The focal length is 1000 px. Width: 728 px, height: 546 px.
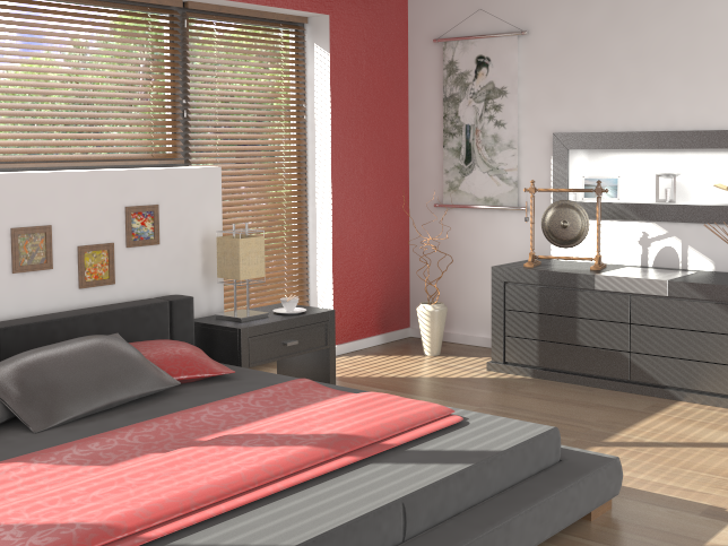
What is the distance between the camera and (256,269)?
5150 mm

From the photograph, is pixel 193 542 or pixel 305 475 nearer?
pixel 193 542

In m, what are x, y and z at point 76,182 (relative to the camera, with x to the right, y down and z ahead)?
(-1.33, -0.42, 4.63)

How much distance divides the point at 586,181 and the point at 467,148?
818mm

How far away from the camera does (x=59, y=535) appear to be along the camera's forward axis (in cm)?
250

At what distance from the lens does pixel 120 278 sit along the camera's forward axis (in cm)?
486

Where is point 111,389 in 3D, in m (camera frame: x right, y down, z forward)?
(-0.96, 0.44, 3.84)

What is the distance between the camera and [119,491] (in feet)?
9.21

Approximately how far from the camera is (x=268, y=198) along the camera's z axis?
19.7ft

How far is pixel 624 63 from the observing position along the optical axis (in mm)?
5705

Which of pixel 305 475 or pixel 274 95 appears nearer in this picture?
pixel 305 475

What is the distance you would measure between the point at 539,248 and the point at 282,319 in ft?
6.13

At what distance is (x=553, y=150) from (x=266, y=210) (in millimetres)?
1771

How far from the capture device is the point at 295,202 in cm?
620

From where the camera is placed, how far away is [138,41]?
17.0 feet

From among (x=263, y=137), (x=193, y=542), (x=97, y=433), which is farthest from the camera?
(x=263, y=137)

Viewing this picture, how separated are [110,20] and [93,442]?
261cm

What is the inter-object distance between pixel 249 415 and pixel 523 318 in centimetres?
242

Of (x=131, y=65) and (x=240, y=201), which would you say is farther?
(x=240, y=201)

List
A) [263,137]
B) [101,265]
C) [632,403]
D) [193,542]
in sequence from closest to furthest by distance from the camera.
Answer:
[193,542]
[101,265]
[632,403]
[263,137]

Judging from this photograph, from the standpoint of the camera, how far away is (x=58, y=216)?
457cm

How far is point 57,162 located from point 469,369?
2587 millimetres

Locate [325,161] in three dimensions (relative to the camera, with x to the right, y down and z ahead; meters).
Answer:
(-0.24, -0.69, 6.17)
